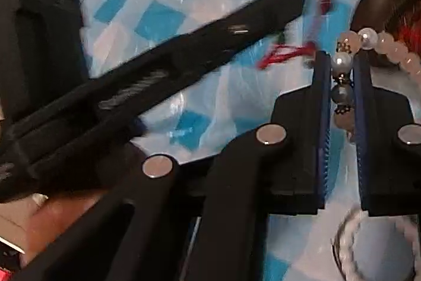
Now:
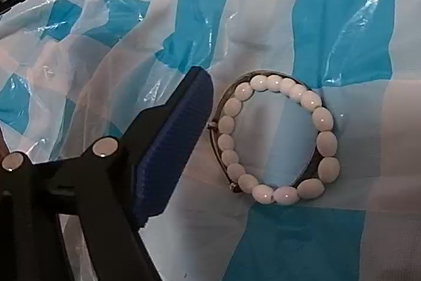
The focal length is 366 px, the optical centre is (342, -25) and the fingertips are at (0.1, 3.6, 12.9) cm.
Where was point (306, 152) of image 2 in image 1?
[406, 267]
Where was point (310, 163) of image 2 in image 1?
[408, 276]
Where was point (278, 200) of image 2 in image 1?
out of view
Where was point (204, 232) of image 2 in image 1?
out of view
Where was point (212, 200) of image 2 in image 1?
out of view
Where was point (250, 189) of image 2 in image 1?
out of view
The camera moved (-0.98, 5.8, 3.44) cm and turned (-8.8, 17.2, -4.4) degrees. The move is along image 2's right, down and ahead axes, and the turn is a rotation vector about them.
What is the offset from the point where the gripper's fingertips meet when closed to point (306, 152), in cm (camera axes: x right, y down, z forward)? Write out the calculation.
In image 1: (406, 267)
Lens distortion: too large to triangulate
Depth ≈ 13.4 cm
Right of the camera ≈ -1.4 cm
Down from the camera ≈ 7.1 cm
Offset = (right, down, depth) - fingertips = (-1.4, 7.1, 13.4) - (0.1, 3.6, 12.9) = (-1.5, 3.5, 0.5) cm
Would the fingertips close on that exact spot? no
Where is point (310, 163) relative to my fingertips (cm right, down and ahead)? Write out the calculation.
In image 1: (408, 276)
Lens distortion: too large to triangulate
Depth ≈ 12.8 cm
Right of the camera ≈ -1.2 cm
Down from the camera ≈ 7.3 cm
Offset = (right, down, depth) - fingertips = (-1.2, 7.3, 12.8) - (0.1, 3.6, 12.9) = (-1.3, 3.7, -0.1) cm
Would the fingertips close on that exact spot? no
